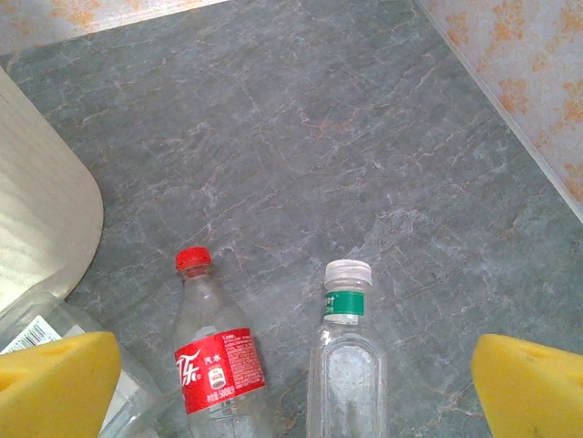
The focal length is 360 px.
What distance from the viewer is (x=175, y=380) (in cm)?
30.6

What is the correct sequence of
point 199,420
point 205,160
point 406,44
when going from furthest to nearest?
point 406,44 > point 205,160 > point 199,420

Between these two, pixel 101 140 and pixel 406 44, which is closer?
pixel 101 140

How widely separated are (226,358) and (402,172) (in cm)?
26.1

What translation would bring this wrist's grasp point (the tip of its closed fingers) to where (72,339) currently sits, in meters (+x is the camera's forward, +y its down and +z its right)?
(-0.009, -0.006, -0.053)

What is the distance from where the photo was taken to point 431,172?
1.278 feet

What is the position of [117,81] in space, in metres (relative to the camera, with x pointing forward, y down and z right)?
(0.453, -0.172, -0.228)

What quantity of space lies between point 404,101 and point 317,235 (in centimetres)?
20.6

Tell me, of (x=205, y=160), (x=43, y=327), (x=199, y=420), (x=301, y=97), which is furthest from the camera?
(x=301, y=97)

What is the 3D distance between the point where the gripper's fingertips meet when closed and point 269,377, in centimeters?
23.8

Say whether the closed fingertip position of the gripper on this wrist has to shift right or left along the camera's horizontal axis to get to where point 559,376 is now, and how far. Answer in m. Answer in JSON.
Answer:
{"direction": "right", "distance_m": 0.051}

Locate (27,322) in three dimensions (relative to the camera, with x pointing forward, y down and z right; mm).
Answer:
(279, 84, -211)

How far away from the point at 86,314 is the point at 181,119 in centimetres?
23.6

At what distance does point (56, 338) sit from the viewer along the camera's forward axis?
0.271m

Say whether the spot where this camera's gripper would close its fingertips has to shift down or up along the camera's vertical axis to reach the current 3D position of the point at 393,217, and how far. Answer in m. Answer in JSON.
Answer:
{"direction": "up", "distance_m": 0.034}

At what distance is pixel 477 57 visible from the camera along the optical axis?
1.666 feet

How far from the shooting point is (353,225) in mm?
365

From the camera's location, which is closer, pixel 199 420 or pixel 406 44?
pixel 199 420

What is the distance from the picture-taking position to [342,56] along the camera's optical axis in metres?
0.465

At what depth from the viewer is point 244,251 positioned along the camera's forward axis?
1.163 ft

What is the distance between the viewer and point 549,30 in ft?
1.297

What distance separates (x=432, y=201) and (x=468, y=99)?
0.155m

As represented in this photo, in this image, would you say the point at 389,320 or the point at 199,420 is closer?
the point at 199,420

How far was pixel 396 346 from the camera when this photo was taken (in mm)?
316

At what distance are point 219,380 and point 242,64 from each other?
1.238 ft

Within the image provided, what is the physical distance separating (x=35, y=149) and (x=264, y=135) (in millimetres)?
222

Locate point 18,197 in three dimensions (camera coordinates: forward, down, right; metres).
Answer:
(0.247, -0.013, -0.194)
